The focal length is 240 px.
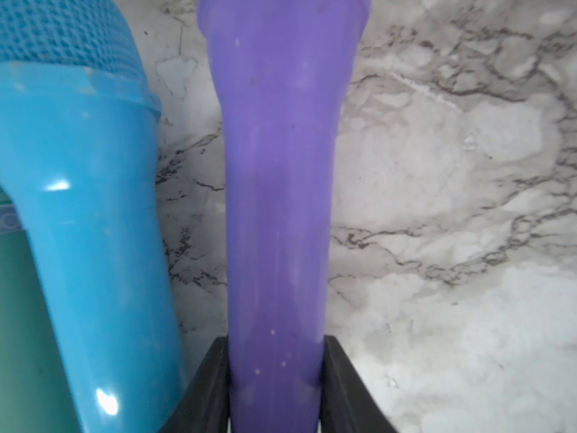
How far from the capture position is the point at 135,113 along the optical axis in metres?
0.066

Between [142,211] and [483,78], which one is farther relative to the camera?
[483,78]

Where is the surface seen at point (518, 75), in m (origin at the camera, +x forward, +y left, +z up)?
(0.107, -0.094, 0.054)

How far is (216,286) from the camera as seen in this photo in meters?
0.103

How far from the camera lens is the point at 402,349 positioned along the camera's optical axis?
0.367ft

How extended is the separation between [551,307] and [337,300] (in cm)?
9.3

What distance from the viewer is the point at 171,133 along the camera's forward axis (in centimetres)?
9.7

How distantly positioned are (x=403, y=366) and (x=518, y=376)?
5.1cm

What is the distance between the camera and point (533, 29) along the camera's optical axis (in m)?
0.106

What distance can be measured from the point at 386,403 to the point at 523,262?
0.270 feet

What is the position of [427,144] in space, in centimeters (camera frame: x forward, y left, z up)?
(10.6, -5.7, 2.8)

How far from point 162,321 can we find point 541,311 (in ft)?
0.515

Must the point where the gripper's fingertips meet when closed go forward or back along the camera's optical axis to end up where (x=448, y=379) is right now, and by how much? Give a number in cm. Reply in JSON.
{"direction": "forward", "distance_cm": 1.9}

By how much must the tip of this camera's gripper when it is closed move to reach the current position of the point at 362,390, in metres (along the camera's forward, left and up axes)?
(-0.025, -0.028, 0.005)

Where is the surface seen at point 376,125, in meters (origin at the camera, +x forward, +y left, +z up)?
(0.104, -0.036, 0.035)

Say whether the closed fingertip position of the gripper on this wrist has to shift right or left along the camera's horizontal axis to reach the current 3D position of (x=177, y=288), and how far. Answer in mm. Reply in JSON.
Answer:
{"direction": "left", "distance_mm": 41}

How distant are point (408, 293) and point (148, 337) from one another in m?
0.104

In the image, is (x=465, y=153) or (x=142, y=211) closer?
(x=142, y=211)

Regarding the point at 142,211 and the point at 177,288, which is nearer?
the point at 142,211

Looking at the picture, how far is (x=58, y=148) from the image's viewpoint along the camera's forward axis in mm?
56

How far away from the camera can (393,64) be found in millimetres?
102

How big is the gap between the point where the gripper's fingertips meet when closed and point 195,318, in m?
0.035

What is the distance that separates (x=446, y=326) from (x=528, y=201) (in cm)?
6.0

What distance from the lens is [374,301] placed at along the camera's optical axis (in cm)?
10.9

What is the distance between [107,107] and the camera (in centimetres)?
6.0
